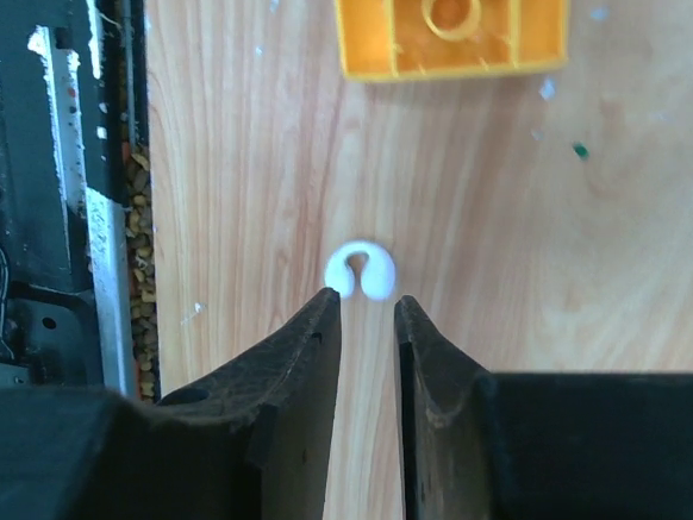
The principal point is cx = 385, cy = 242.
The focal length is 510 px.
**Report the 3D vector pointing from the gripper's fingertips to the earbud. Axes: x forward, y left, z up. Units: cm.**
(5.3, -0.3, 0.4)

